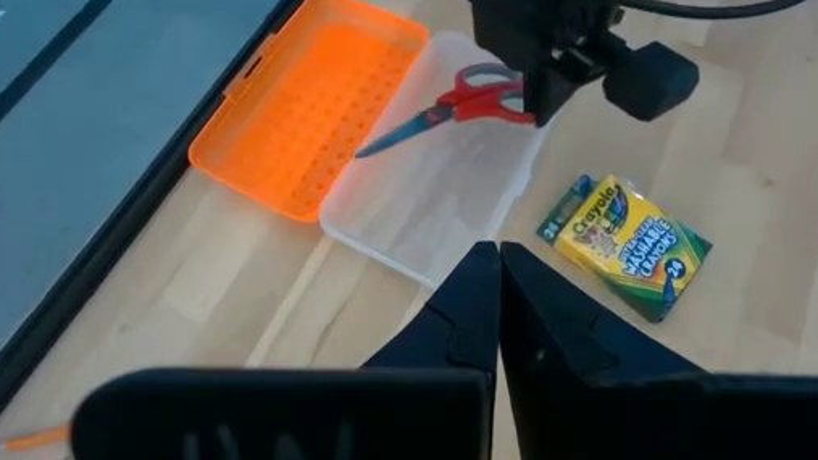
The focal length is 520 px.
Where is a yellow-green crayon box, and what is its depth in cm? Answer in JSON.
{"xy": [618, 238], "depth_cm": 40.4}
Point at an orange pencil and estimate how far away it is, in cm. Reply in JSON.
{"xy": [52, 434], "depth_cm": 38.5}
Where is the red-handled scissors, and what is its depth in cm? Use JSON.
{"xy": [486, 96], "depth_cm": 42.3}
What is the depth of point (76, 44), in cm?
164.0
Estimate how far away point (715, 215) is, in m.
0.44
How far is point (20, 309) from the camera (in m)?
1.27
